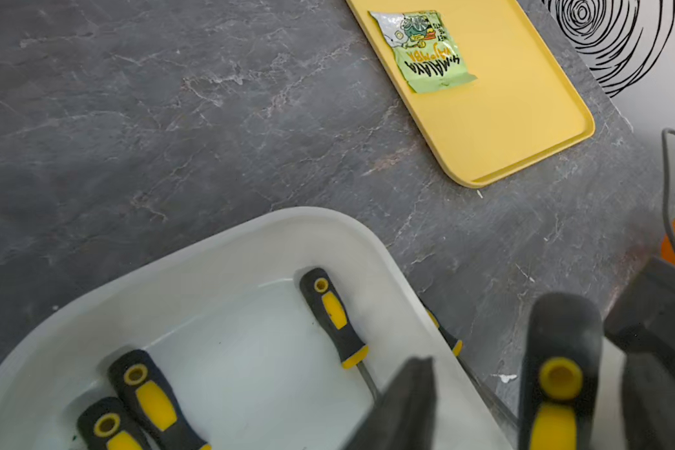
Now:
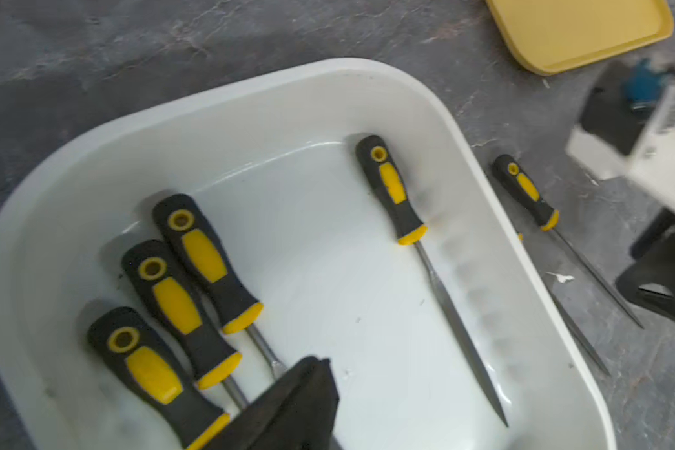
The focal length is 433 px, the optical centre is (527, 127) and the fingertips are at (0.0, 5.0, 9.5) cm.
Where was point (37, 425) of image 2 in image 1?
out of view
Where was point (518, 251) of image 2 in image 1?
[452, 365]
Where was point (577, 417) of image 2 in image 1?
out of view
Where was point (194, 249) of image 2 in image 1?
[147, 400]
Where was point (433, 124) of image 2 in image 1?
[369, 254]
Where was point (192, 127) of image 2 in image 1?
[148, 289]
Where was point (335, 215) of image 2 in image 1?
[282, 347]
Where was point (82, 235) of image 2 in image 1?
[44, 404]
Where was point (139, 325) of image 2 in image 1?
out of view
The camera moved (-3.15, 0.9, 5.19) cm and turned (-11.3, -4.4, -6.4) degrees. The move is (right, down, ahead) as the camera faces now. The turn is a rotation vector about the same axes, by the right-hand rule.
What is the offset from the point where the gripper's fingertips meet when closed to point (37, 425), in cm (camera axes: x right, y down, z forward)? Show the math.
Match in image 1: out of view, so can't triangulate
Depth ≈ 11.4 cm
Right of the camera ≈ -13.0 cm
Down from the camera ≈ 7.4 cm
Offset = (right, down, depth) - fingertips = (-13.0, 7.4, 11.4) - (0.0, 5.0, 9.5) = (-13.0, 2.4, 1.9) cm
If I closed now, would that point be between the fingertips? no
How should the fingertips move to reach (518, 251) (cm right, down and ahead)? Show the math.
Match in image 1: (452, 365)
Lens distortion: small
Corrected for the turn = (452, 365) rotated by (11.3, 4.4, 6.4) degrees = (471, 255)
Disparity in x = 471 - 518 = -47 px
Pixels from centre = 471 - 527 = -56 px
Depth = (focal length × move right - pixels from centre × move ahead) / disparity = (433 × (-3.15) - (-56) × 5.19) / (-47) = (-1363.95 - (-290.64)) / (-47) = -1073.31 / (-47) = 22.8 cm
Right of the camera ≈ -0.5 cm
Down from the camera ≈ 6.1 cm
Offset = (right, down, depth) - fingertips = (-0.5, 6.1, 22.8) - (0.0, 5.0, 9.5) = (-0.5, 1.1, 13.3) cm
If I closed now, would that point be between the fingertips? no
